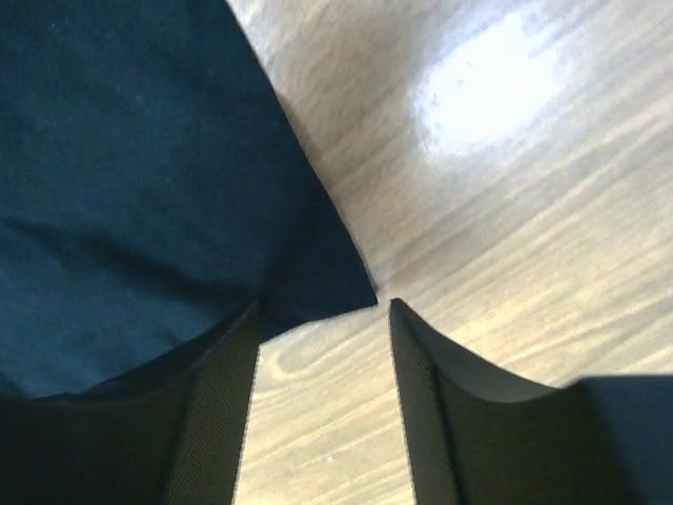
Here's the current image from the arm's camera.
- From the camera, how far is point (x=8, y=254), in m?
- 0.143 m
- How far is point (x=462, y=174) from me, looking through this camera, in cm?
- 13.3 cm
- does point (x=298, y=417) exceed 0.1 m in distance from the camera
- yep
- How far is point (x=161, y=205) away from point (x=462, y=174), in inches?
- 3.8 in
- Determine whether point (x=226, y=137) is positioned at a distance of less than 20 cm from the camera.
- yep
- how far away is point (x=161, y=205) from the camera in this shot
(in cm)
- 13.4 cm
